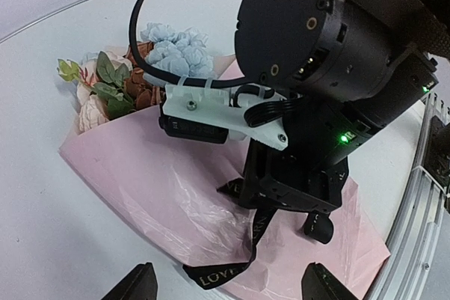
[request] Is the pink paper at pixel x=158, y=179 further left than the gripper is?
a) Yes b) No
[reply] a)
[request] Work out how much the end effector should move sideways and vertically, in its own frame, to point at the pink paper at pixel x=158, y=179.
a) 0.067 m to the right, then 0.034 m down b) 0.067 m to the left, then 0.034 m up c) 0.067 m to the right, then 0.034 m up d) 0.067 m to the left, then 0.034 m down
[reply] d)
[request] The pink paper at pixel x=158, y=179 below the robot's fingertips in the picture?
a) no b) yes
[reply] a)
